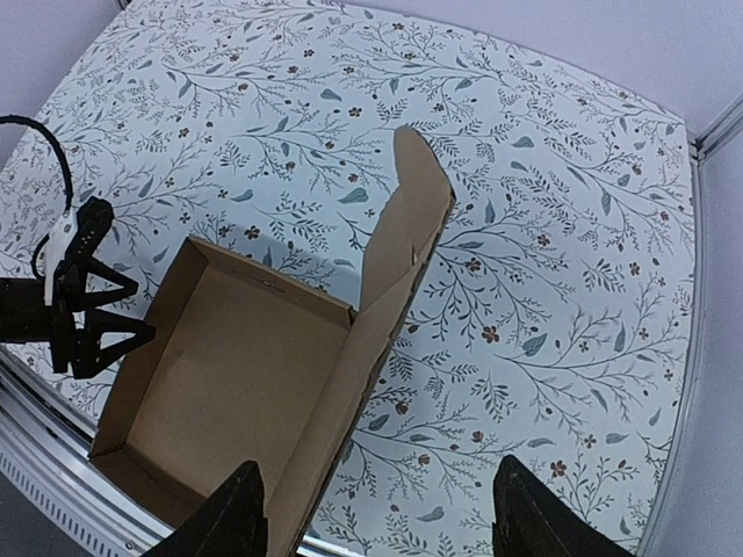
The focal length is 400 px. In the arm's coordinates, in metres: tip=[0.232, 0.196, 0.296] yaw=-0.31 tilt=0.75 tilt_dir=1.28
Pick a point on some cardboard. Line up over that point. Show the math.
Cardboard: pixel (259, 370)
Spot straight below the gripper: (382, 422)
Error right in the image ~ -0.122 m
Error up in the image ~ 0.051 m
Image right, in the arm's axes = (cos(yaw), sin(yaw)) = (cos(-0.31), sin(-0.31)) = (0.952, -0.305)
Image up, in the arm's axes = (-sin(yaw), cos(yaw)) = (0.305, 0.952)
Move = error right * image right + error up * image up = -0.122 * (0.952, -0.305) + 0.051 * (0.305, 0.952) = (-0.101, 0.086) m
New position = tip + move = (0.232, 0.196) + (-0.101, 0.086) = (0.131, 0.282) m
Distance to move = sqrt((-0.101)**2 + 0.086**2) = 0.133 m
Lined up already (within 0.02 m)? 0.133 >= 0.02, so no
